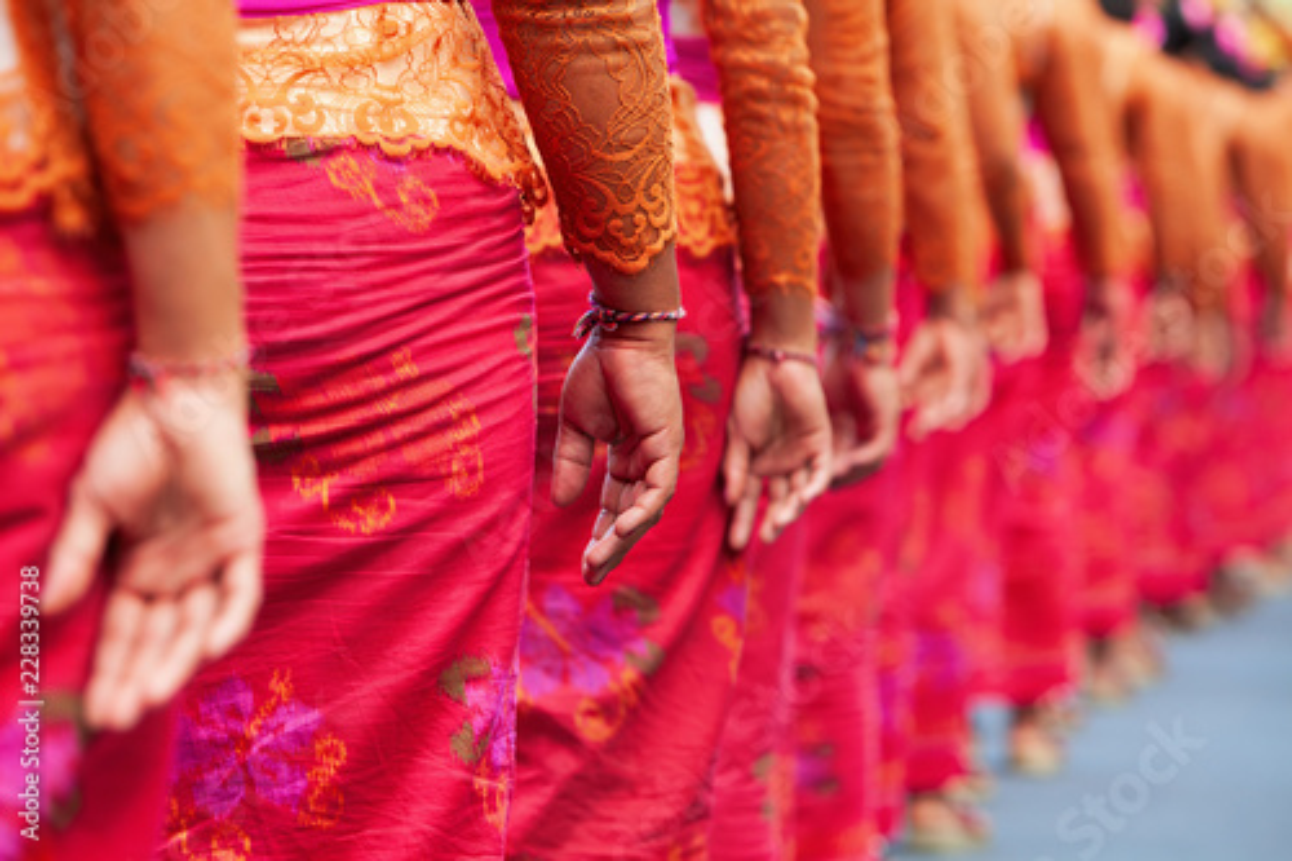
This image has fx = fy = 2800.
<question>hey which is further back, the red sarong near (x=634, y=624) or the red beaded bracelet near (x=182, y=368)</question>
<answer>The red sarong lies farther out.</answer>
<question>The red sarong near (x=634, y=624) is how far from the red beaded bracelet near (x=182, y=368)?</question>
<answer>Close to 0.6 meters.</answer>
